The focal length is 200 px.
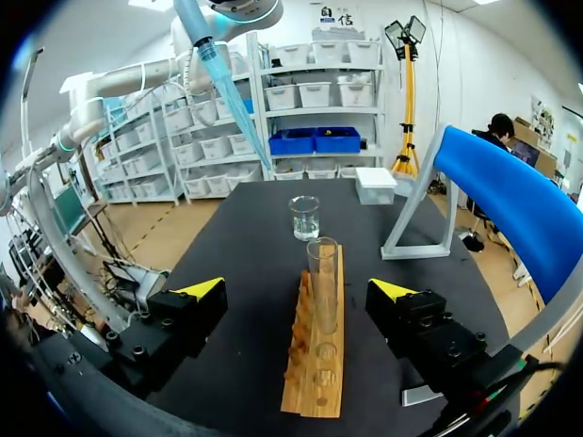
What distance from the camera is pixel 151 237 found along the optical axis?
1844mm

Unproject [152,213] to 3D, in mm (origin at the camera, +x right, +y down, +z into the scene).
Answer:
(-1995, -55, 2339)

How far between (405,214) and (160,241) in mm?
2181

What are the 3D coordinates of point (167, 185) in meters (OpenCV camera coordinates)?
(-1.975, -0.510, 2.679)

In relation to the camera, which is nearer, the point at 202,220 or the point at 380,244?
the point at 380,244

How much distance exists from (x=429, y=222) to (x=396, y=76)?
207.6cm

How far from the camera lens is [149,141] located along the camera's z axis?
1.922m

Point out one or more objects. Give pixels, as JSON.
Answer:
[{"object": "upright glass tube", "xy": [323, 279]}]

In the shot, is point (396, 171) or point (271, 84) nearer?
point (396, 171)

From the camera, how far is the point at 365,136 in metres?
2.068

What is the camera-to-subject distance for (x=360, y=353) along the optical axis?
0.222m

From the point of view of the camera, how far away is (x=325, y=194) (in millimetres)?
617

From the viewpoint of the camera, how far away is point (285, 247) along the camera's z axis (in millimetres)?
436

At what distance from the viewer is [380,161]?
6.314ft

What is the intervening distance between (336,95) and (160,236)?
2332mm

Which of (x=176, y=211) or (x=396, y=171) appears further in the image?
(x=176, y=211)

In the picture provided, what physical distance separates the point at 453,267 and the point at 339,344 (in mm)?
314

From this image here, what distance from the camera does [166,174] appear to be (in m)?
2.158
